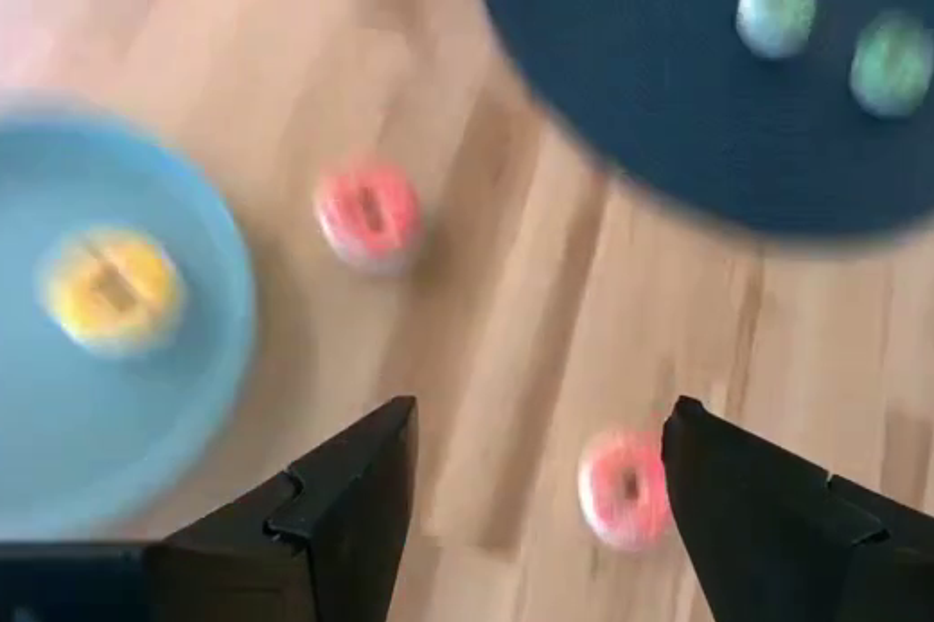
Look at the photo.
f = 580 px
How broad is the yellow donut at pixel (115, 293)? Approximately 5.9 cm
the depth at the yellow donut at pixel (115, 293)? Approximately 24.4 cm
